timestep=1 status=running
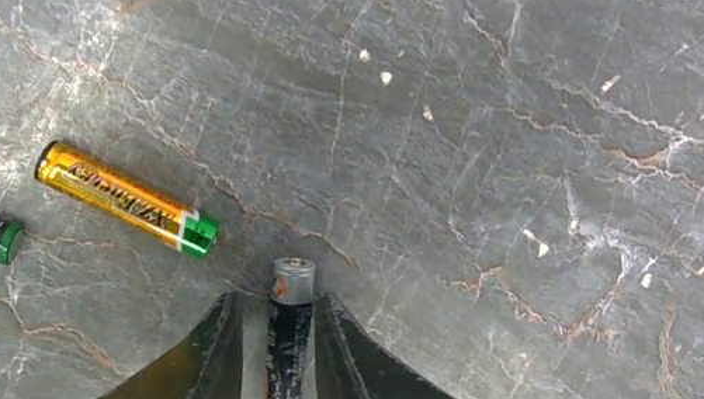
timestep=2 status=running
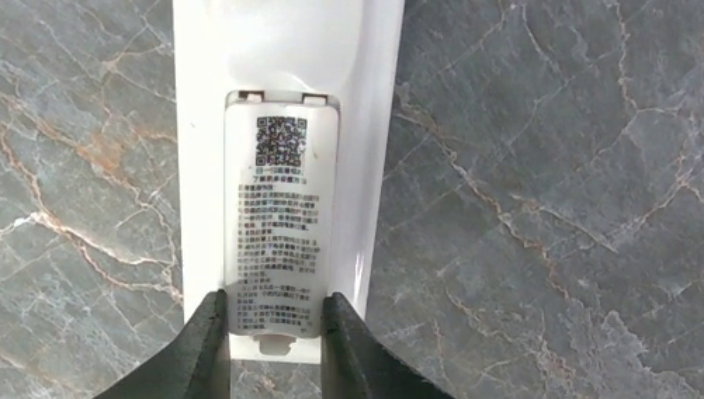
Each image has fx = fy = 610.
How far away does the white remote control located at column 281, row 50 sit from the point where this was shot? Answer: 125 mm
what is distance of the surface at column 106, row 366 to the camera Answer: 183 mm
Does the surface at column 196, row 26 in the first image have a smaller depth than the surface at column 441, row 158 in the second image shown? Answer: yes
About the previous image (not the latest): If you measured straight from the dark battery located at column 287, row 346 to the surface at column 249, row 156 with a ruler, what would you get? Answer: 48 mm
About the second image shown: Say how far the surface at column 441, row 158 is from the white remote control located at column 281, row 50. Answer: 56 mm
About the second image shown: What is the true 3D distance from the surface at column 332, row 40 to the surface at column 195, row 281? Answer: 72 mm
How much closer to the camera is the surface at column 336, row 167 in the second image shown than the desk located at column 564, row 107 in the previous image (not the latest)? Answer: 23 mm
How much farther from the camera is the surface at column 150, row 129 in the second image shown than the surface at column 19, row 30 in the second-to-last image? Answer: 23 mm
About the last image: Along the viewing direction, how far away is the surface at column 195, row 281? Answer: 156 mm
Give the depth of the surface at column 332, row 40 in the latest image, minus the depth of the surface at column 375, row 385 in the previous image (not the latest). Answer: 37 mm
